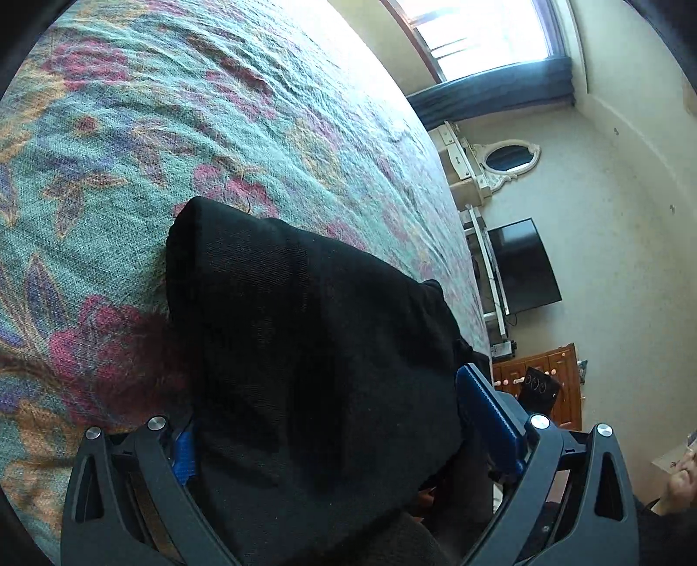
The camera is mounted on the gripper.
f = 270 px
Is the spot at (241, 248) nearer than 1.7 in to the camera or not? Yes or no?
No.
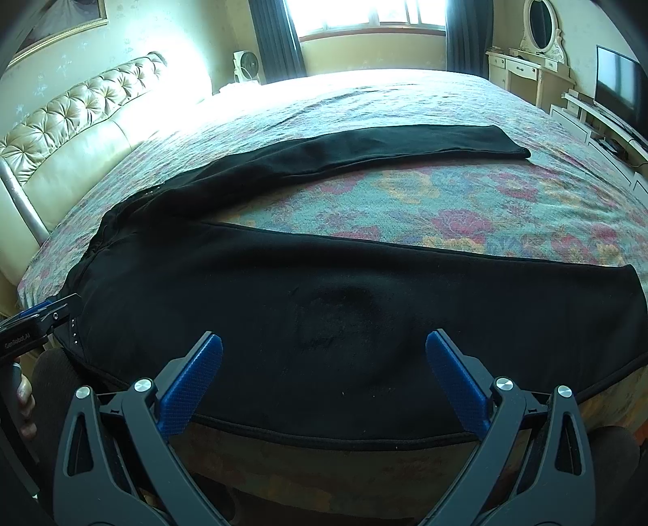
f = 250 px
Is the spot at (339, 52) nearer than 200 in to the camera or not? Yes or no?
Yes.
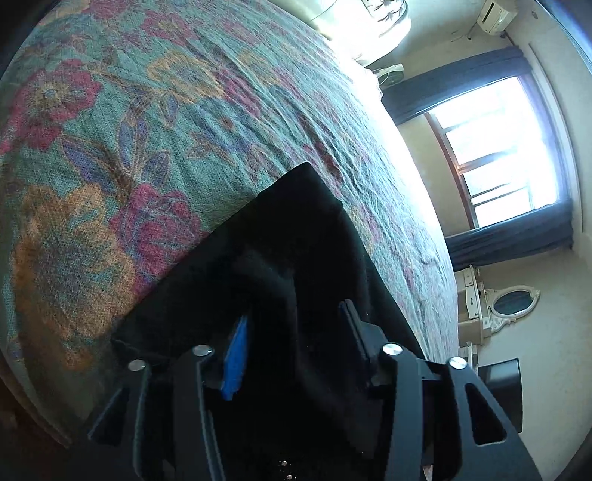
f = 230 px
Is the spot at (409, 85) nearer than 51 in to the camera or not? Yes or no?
No.
